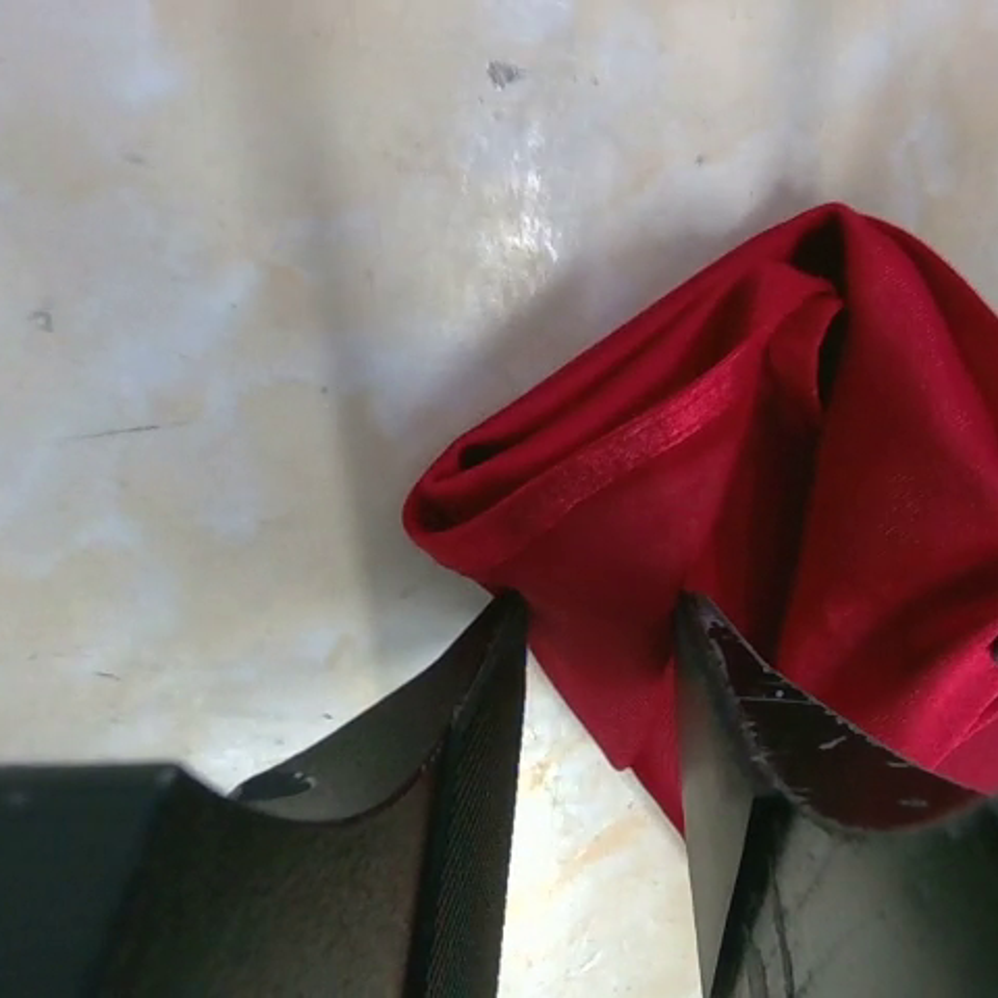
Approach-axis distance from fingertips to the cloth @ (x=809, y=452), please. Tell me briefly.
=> Still 2.2 centimeters.
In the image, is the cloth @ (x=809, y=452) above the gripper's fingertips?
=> Yes.
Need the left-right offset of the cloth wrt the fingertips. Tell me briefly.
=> Should be 3.5 centimeters to the right.
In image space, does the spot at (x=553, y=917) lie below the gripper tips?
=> Yes.
